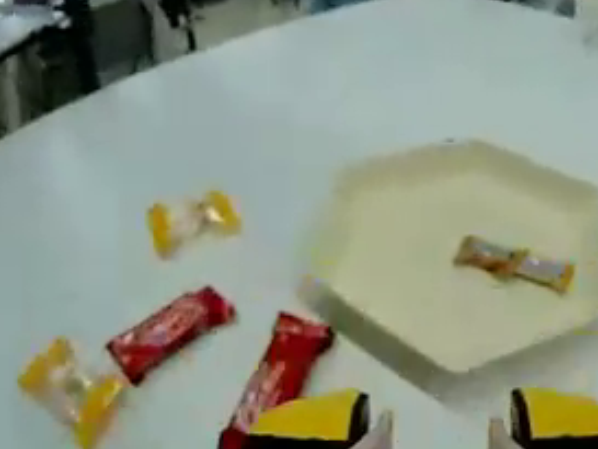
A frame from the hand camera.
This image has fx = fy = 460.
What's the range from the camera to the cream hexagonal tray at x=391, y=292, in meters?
around 0.287 meters
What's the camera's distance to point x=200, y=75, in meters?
around 0.636 meters
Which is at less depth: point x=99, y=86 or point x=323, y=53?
point x=323, y=53
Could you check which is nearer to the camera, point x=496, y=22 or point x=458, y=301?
point x=458, y=301
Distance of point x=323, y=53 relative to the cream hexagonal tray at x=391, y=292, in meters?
around 0.467 meters
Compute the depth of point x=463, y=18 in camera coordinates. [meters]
around 0.753 meters
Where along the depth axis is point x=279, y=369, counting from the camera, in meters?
around 0.245 meters
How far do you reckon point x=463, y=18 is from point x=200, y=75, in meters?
around 0.486 meters
